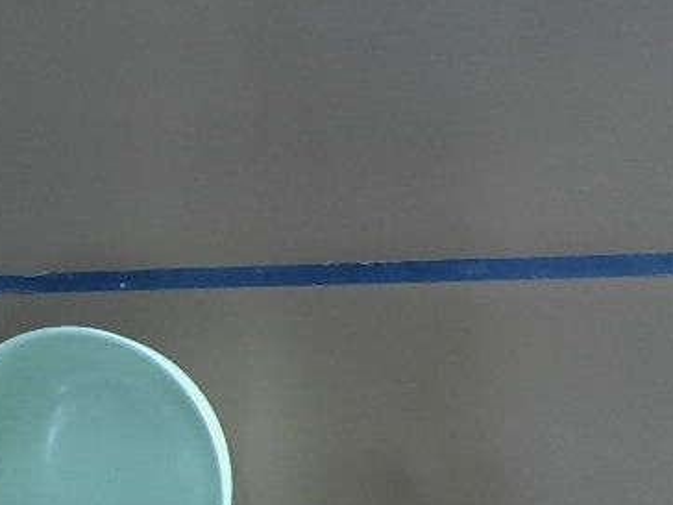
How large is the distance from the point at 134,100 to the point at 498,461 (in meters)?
0.24

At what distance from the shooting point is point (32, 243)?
42.6 centimetres

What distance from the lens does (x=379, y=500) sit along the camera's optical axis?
0.39 m

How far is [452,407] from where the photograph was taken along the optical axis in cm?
38.5

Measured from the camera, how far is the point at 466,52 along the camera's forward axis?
0.39 m

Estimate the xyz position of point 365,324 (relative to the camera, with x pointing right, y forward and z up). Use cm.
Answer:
(1.3, 39.4, -3.3)

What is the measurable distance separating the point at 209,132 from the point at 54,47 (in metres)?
0.09

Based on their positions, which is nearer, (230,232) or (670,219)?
(670,219)

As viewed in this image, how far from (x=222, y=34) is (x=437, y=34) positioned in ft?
0.34

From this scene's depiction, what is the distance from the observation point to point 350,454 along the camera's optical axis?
39.3 centimetres

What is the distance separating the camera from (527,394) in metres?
0.38

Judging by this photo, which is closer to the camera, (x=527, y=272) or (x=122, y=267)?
(x=527, y=272)

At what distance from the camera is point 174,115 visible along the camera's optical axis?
41.4cm

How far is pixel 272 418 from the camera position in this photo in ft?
1.32

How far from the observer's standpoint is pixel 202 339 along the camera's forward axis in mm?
409

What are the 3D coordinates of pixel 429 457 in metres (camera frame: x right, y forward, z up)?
(0.042, 0.386, -0.092)

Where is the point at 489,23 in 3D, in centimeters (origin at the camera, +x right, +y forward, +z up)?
(7.0, 38.7, 10.5)

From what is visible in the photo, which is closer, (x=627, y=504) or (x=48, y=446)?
(x=627, y=504)

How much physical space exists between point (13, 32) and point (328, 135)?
6.75 inches

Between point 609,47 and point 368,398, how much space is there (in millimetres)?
192

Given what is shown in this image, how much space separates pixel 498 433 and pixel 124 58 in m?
0.25
